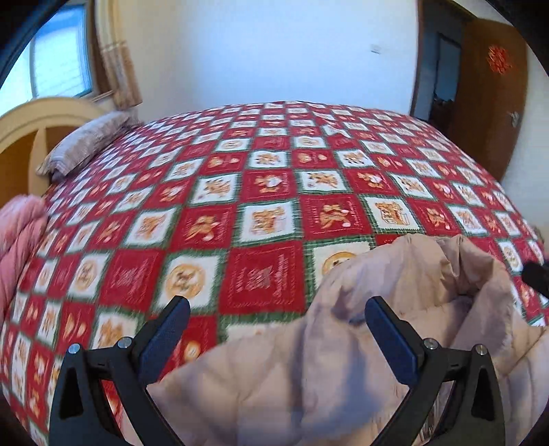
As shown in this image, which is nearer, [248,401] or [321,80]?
[248,401]

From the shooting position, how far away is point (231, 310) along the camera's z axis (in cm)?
21.2

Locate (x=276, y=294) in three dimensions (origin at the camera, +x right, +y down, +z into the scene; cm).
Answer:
(0.0, 6.2, 22.1)

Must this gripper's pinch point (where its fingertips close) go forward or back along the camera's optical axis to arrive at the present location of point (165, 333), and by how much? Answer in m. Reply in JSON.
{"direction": "back", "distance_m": 0.055}

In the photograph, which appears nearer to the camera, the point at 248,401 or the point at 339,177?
the point at 248,401

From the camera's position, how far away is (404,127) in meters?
0.62

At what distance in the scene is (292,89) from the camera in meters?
1.37

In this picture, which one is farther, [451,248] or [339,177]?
[339,177]

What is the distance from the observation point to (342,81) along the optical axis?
1.32m

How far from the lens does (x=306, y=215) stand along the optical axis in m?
0.30

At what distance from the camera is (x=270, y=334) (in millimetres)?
171

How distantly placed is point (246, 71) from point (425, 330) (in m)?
1.76

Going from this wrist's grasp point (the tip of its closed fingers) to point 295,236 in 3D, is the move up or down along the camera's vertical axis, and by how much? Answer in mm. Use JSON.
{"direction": "up", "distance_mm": 34}

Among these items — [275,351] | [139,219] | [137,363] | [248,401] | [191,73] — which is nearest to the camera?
[137,363]

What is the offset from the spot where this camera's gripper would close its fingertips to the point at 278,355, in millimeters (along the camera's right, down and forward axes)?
(3, 61, 20)

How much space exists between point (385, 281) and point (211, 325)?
0.18 meters

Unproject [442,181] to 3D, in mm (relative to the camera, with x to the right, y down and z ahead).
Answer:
(386, -127, 363)

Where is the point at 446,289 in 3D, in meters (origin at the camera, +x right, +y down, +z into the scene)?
(0.189, 0.059, 0.172)

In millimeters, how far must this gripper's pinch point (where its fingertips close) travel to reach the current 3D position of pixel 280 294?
94

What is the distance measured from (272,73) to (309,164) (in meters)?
1.40

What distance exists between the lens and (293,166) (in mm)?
396

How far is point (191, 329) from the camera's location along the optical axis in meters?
0.20

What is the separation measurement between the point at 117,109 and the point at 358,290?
1697 mm

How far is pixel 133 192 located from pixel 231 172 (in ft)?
0.75

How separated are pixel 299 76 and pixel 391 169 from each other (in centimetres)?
143.0

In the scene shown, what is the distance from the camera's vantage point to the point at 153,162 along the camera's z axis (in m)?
0.47

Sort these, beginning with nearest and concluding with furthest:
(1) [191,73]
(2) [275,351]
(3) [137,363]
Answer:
1. (3) [137,363]
2. (2) [275,351]
3. (1) [191,73]
